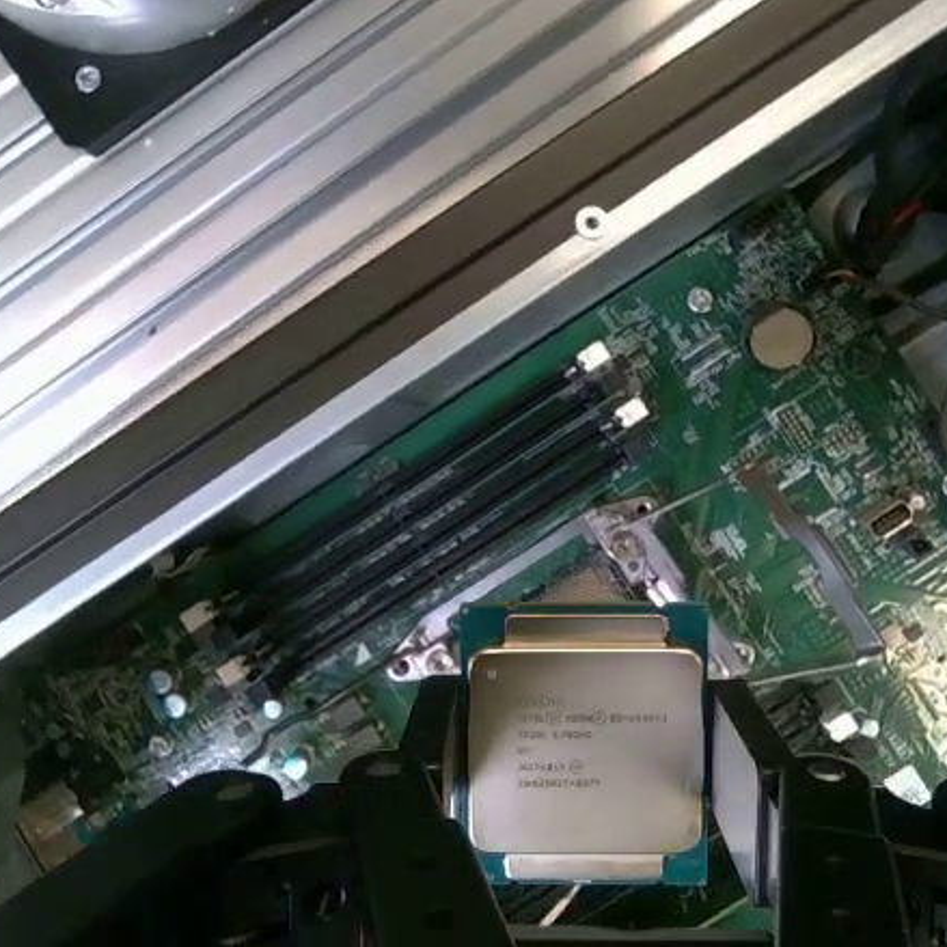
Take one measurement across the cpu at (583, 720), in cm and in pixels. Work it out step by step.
Physical size: about 4.2 cm
Opposite edges: (583, 609), (583, 881)
Size in pixels = 881 - 609 = 272 px
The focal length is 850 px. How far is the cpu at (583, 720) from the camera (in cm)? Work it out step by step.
Distance from the camera = focal length * physical size / size in pixels = 850 * 4.2 / 272 = 13.1 cm
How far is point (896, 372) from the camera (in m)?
0.275
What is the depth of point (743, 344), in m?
0.276
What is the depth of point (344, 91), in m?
0.304
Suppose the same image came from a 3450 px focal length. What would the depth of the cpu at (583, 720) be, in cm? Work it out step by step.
Distance from the camera = focal length * physical size / size in pixels = 3450 * 4.2 / 272 = 53.3 cm
